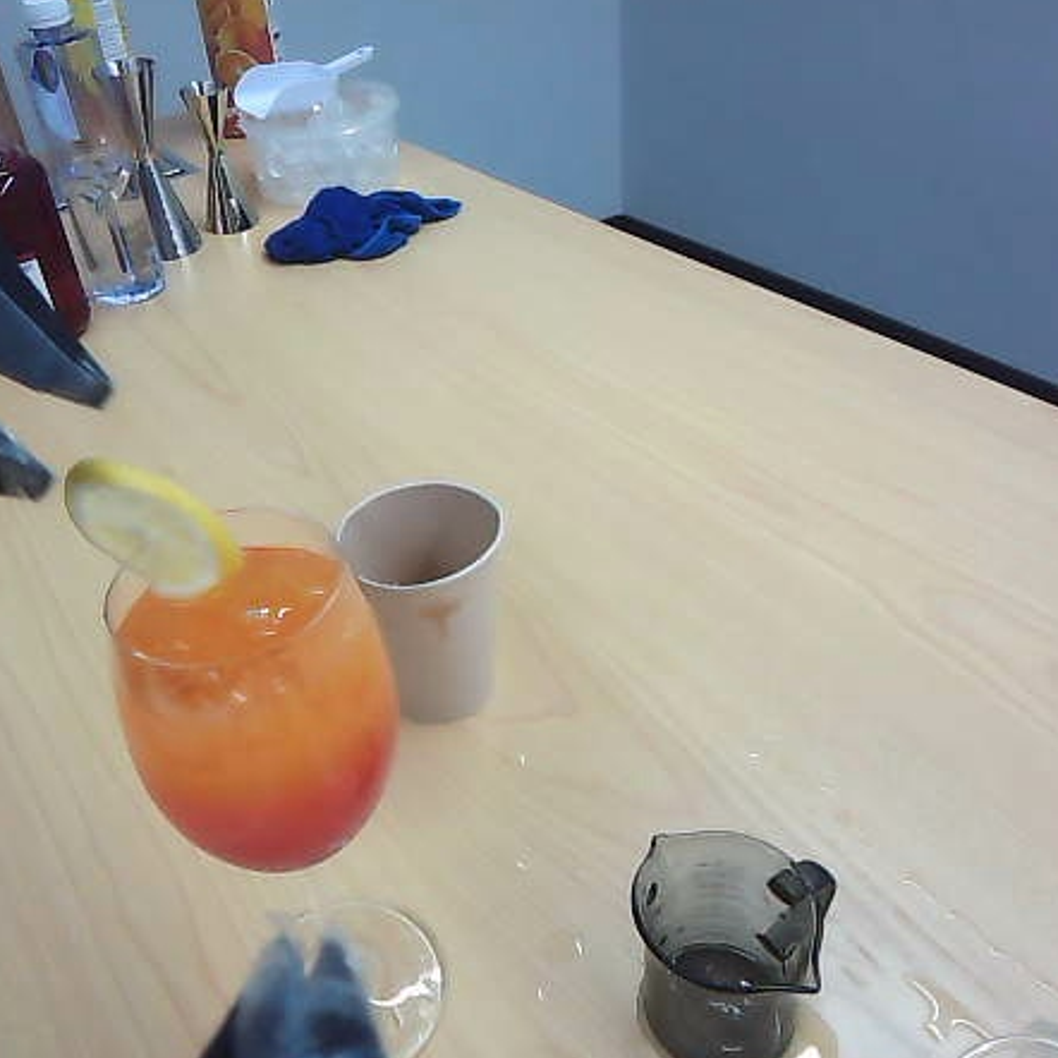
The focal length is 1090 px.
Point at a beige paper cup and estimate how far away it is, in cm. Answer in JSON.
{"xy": [417, 542], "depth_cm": 51.4}
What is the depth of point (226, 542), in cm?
30.0
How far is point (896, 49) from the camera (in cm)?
178.3
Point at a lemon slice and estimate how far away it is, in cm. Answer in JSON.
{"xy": [130, 511], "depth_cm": 29.1}
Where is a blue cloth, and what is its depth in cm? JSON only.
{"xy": [343, 223], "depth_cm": 96.2}
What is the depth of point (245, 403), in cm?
77.3
